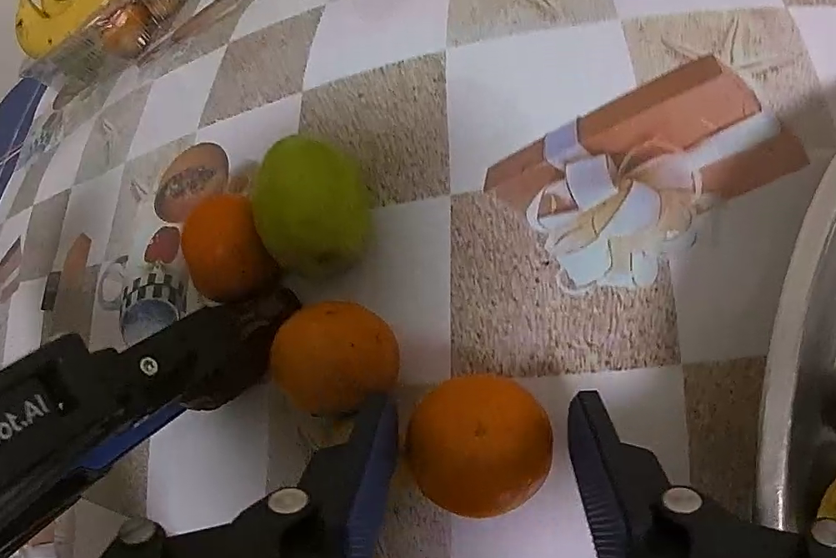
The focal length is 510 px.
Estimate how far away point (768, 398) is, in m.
0.09
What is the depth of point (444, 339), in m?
0.15
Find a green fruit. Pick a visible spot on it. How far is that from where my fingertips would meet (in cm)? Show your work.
Where the fingertips would meet: at (482, 415), depth ≈ 12.9 cm
Green fruit: at (311, 199), depth ≈ 14.6 cm
Ahead = object depth − fingertip depth = 14.6 − 12.9 = 1.7 cm
Right of the fingertips ≈ -5.1 cm
Down from the fingertips ≈ -5.9 cm
Total distance = √(ahead² + right² + down²) = √(1.7² + (-5.1)² + (-5.9)²) = 8.0 cm
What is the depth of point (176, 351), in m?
0.12
